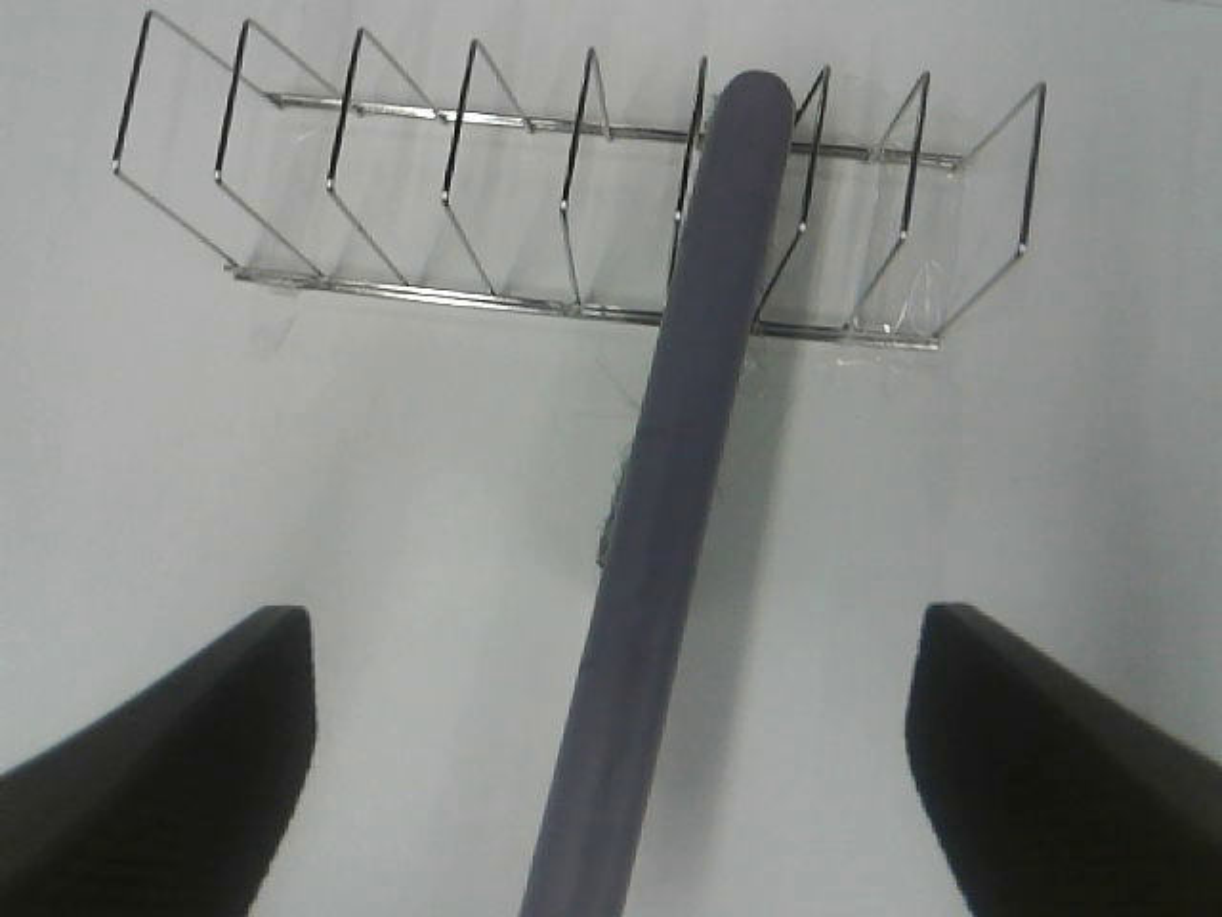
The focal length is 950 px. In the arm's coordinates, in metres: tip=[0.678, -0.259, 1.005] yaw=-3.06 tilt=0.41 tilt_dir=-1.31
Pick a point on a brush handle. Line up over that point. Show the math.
Brush handle: pixel (676, 478)
Where the gripper would land: (640, 553)
Gap right in the image ~ 0.011 m
Gap up in the image ~ 0.021 m
Image right, in the arm's axes = (cos(yaw), sin(yaw)) = (cos(-3.06), sin(-3.06)) = (-0.997, -0.082)
Image up, in the arm's axes = (-sin(yaw), cos(yaw)) = (0.082, -0.997)
Move = gap right * image right + gap up * image up = 0.011 * (-0.997, -0.082) + 0.021 * (0.082, -0.997) = (-0.009, -0.022) m
Goal = tip + move = (0.678, -0.259) + (-0.009, -0.022) = (0.669, -0.281) m
Distance to move = sqrt((-0.009)**2 + (-0.022)**2) = 0.024 m
Already lined up (within 0.02 m)? 0.024 >= 0.02, so no
